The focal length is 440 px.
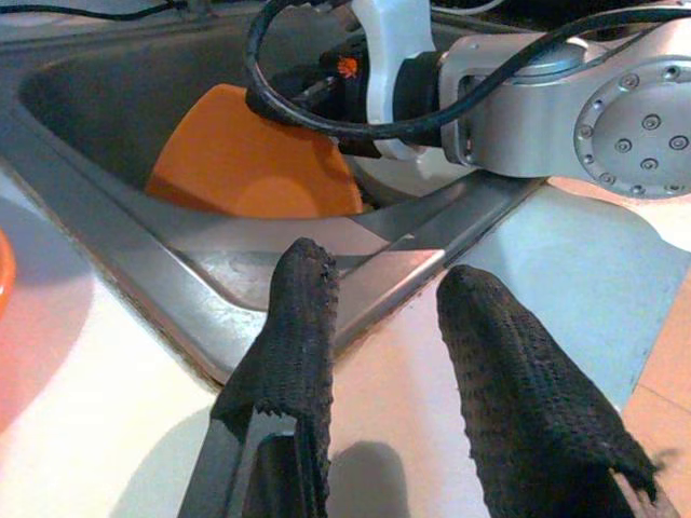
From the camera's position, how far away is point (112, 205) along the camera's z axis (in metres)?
0.185

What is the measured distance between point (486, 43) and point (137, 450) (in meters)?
0.205

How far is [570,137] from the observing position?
188 millimetres

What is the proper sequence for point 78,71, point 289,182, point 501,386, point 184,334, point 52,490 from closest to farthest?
point 501,386 < point 52,490 < point 184,334 < point 289,182 < point 78,71

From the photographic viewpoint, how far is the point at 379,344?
0.145 meters

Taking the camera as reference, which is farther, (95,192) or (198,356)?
(95,192)

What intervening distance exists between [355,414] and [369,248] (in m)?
0.072

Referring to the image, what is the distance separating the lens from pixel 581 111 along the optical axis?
0.591ft

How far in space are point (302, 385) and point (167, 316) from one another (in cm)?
9.3

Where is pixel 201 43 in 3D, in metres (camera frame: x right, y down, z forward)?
(-0.150, -0.229, 0.448)

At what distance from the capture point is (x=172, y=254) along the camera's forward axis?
163mm

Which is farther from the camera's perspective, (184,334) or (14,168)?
(14,168)

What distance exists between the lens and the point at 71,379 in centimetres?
13.1

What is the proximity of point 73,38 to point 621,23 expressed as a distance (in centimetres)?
41.5

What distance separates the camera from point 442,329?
0.101 metres

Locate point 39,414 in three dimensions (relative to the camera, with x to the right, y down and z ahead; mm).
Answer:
(-86, 42, 122)

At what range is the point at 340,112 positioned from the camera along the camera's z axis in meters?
0.237

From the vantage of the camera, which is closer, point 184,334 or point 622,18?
point 184,334

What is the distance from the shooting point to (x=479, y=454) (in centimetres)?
7.5

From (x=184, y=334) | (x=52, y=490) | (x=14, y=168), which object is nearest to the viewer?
(x=52, y=490)

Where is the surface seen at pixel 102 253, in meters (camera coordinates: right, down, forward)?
(-0.092, -0.004, 0.164)

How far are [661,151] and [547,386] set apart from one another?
0.158 m
